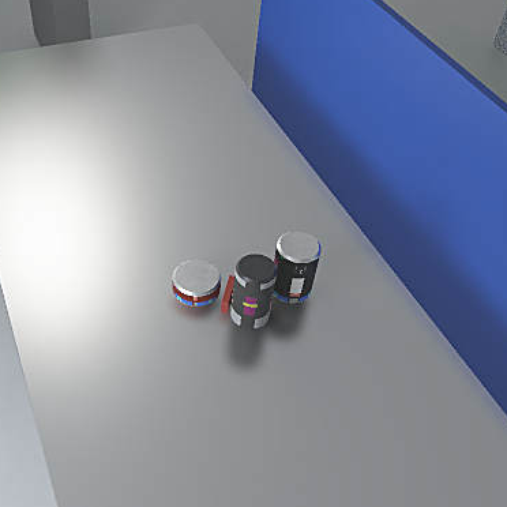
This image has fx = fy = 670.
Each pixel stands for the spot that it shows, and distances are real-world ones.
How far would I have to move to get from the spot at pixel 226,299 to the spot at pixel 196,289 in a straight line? 5.4 centimeters.
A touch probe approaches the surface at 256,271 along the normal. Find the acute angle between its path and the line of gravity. 0 deg.
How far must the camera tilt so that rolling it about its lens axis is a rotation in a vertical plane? 45 deg.
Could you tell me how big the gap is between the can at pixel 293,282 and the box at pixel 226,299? 6.1 centimeters.
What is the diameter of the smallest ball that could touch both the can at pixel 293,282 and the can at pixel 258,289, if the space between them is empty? 2.9 centimeters.
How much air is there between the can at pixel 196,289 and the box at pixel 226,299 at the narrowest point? 1.0 centimeters.
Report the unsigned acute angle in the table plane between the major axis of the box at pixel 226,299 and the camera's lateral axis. 79 deg.
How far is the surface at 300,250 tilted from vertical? 90 deg.
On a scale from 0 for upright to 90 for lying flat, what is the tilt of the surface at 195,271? 90 deg.
